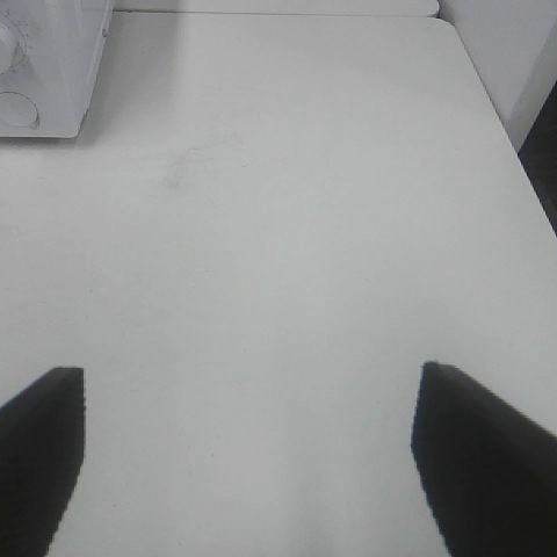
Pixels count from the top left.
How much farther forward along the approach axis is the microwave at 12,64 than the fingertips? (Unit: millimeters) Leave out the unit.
364
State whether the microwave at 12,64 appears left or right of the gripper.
left
